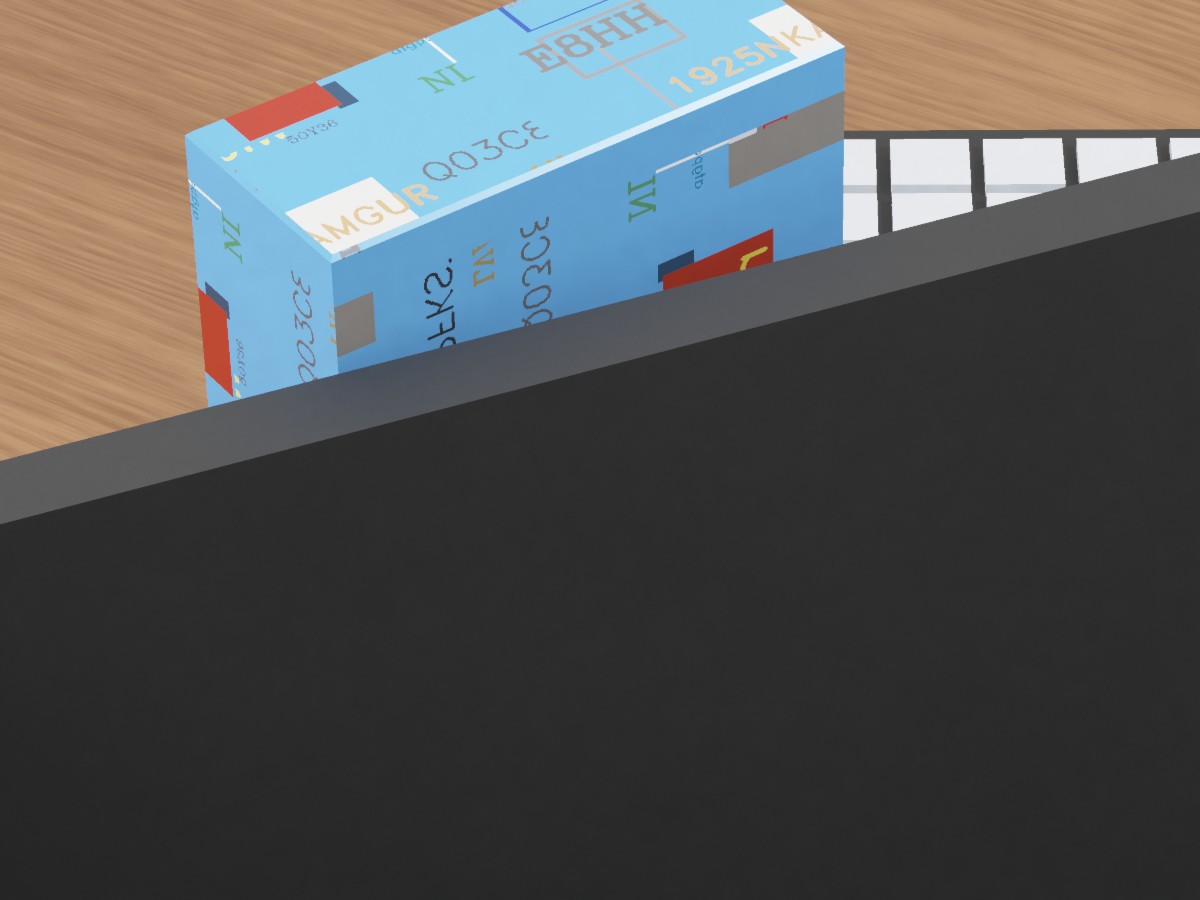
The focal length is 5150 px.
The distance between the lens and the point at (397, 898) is 786 millimeters.
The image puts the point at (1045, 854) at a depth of 836 millimeters.
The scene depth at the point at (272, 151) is 755 millimeters.
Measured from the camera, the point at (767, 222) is 784 millimeters away.
